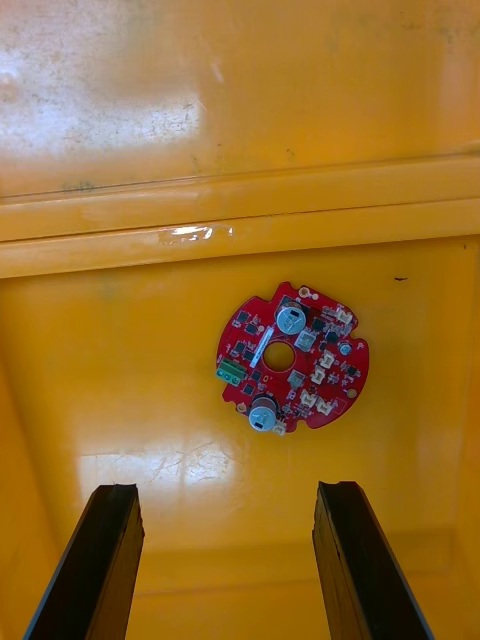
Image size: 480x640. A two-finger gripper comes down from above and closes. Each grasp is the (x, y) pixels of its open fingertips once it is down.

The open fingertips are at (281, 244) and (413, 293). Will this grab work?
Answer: No

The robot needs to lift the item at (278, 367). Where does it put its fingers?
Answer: [[211, 388], [293, 272]]

